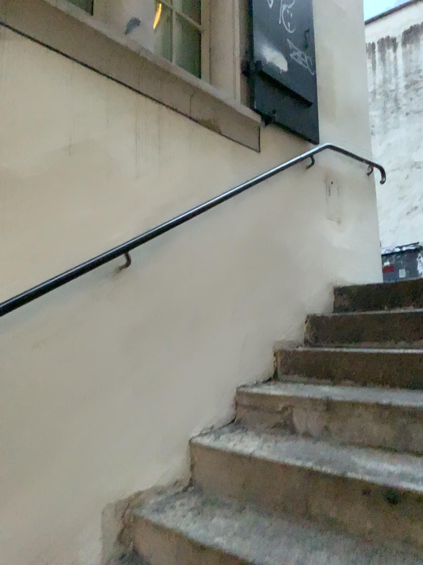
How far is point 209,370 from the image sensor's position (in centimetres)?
201

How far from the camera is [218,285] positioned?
2.12 meters

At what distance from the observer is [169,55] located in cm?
239

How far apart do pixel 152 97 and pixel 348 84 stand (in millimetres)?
1976

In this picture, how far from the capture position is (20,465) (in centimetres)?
136

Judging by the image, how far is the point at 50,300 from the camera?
150cm

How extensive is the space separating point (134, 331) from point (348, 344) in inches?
41.5

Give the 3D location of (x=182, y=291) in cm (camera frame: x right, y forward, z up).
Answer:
(-12, 196, -6)

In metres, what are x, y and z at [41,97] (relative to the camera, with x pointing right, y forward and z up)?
(-0.56, 1.55, 0.60)

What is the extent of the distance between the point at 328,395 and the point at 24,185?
1338mm

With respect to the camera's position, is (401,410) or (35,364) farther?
(401,410)

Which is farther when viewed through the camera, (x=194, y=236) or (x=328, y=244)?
(x=328, y=244)

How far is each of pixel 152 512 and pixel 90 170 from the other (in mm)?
1213

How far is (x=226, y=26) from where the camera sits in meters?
2.48

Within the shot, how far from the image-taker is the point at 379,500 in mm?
1324

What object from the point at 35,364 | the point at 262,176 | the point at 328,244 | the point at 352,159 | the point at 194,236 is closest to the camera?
the point at 35,364

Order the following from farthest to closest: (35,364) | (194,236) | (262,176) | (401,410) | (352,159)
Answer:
(352,159), (262,176), (194,236), (401,410), (35,364)

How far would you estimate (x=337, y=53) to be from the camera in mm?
3266

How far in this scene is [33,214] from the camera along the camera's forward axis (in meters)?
1.48

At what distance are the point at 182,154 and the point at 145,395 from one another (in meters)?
1.04

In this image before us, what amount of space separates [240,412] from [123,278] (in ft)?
2.65

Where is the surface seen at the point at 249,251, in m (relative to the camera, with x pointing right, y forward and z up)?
(0.19, 2.31, 0.12)
